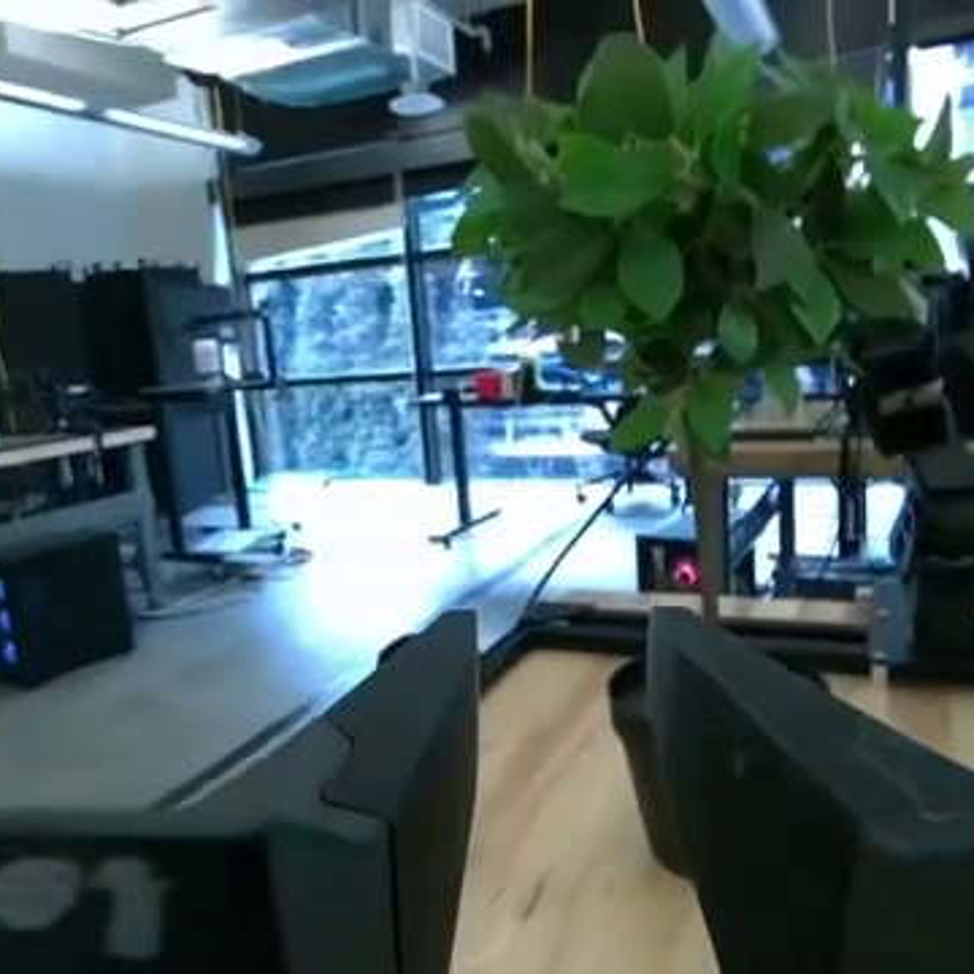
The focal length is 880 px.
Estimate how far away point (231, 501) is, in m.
5.19
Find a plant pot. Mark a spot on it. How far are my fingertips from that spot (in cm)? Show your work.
Where the fingertips would meet: pixel (571, 649), depth ~ 11.0 cm
Plant pot: pixel (620, 685), depth ~ 52.4 cm
Forward = object depth - fingertip depth = 52.4 - 11.0 = 41.4 cm
Right of the fingertips ~ 6.8 cm
Down from the fingertips ~ 9.4 cm
Distance = sqrt(forward**2 + right**2 + down**2) = sqrt(41.4**2 + 6.8**2 + 9.4**2) = 43.0 cm
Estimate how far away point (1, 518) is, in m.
3.48
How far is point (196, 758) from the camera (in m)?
2.57
